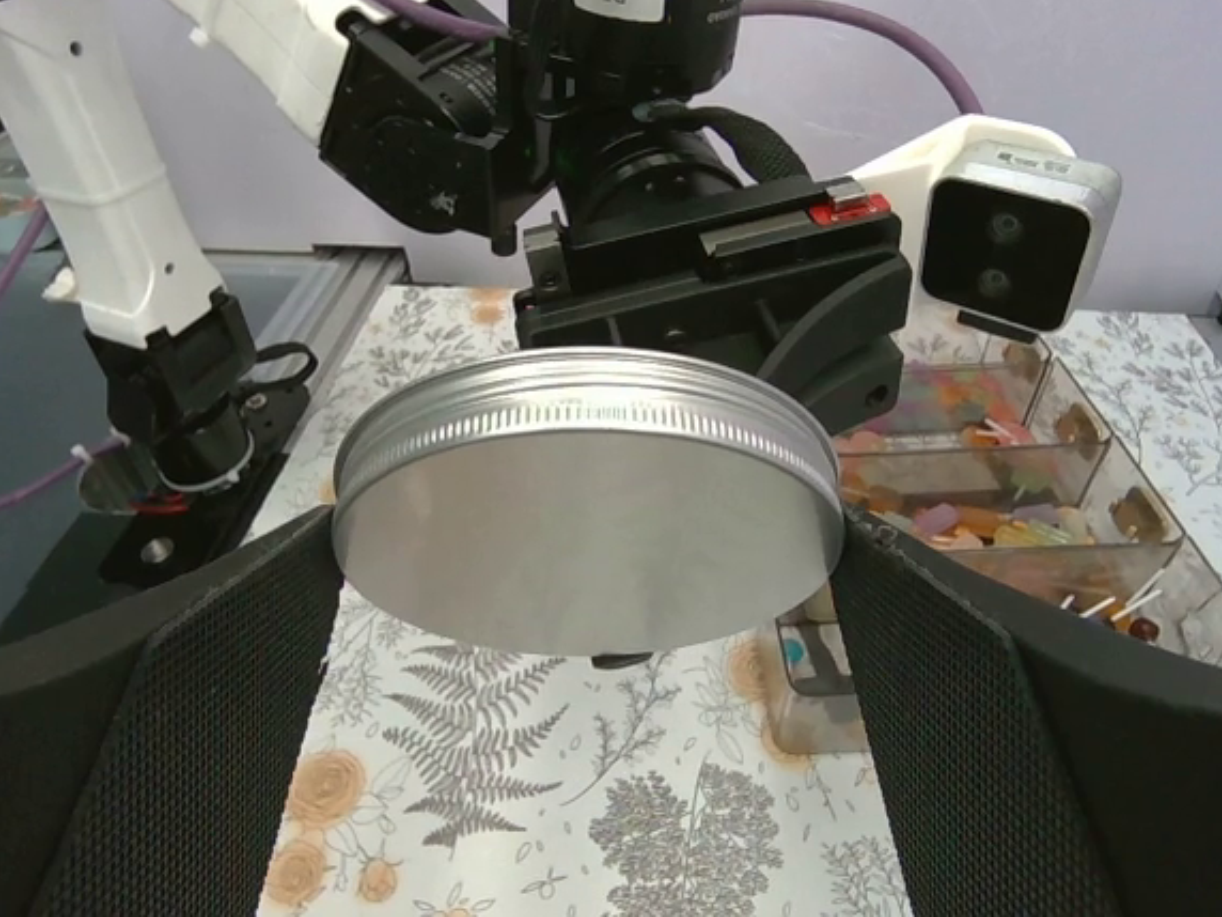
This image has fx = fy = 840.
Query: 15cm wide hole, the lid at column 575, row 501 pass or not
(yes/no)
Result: yes
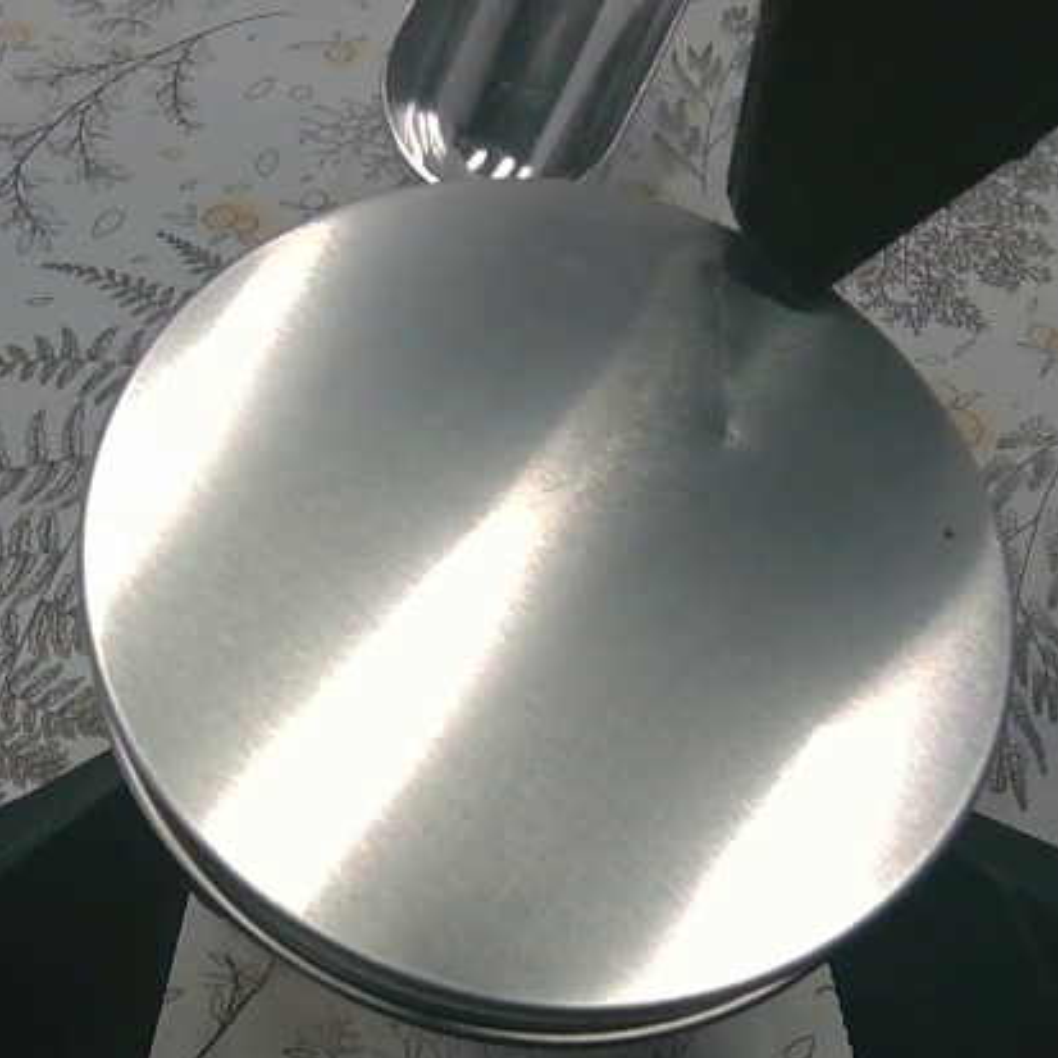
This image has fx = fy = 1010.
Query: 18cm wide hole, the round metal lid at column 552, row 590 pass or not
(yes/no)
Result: yes
